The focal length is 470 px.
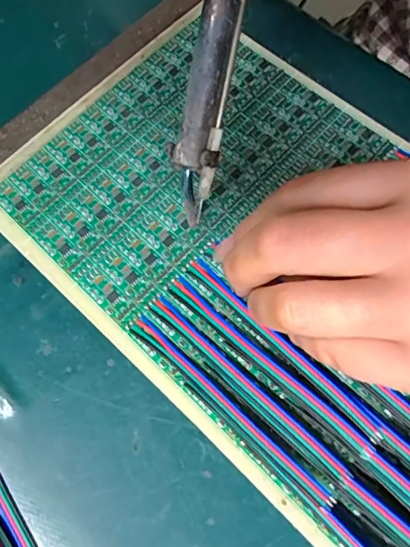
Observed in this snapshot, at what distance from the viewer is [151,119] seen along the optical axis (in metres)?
0.233

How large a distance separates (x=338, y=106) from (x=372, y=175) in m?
0.103

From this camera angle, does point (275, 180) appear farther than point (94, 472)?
Yes

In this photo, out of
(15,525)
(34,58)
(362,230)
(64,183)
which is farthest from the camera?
(34,58)

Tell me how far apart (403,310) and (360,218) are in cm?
2.8

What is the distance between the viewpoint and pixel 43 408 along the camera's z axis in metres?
0.206

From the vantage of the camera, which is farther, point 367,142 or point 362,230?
point 367,142

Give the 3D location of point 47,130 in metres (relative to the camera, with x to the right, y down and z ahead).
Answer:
(-0.079, -0.072, 0.221)

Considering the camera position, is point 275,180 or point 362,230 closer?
point 362,230

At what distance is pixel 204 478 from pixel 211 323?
0.063 meters

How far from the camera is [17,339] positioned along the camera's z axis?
215 mm

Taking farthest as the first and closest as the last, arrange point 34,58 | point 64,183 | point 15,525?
point 34,58 > point 64,183 > point 15,525

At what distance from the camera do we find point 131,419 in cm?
20.7

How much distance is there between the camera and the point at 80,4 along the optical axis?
0.923 feet

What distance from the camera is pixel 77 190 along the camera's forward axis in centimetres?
21.9

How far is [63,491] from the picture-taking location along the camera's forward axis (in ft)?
0.645

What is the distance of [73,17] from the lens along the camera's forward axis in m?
0.277

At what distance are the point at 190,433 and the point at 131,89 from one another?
0.561ft

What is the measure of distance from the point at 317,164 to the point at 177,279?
0.089 meters

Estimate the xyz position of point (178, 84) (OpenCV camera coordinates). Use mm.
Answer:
(-14, -101, 241)

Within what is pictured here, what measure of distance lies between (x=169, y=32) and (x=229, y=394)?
0.188 m

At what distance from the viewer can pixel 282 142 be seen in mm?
234

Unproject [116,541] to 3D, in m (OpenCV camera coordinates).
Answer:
(-0.036, 0.105, 0.193)
